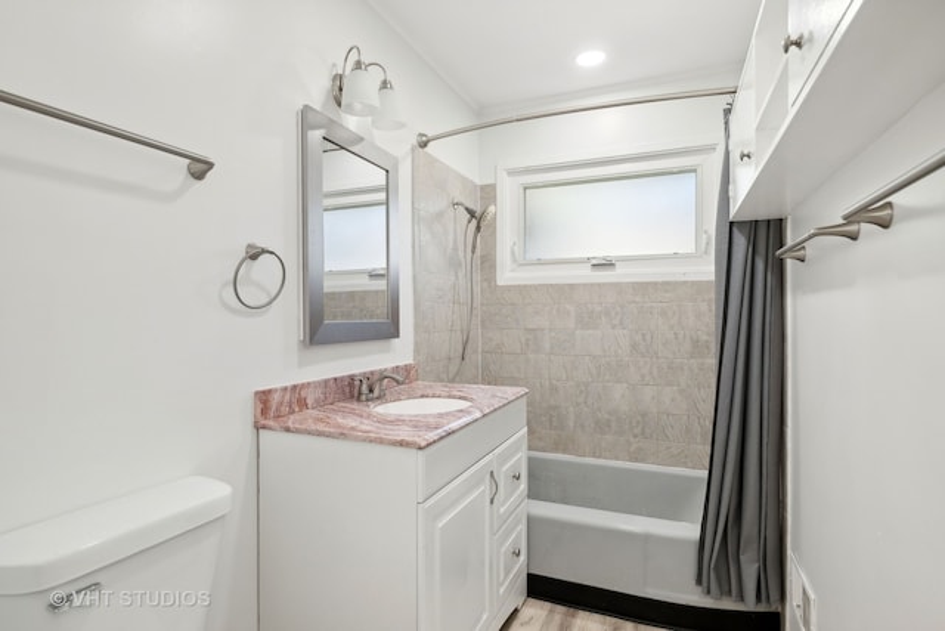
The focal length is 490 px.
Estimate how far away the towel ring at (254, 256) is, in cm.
141.5
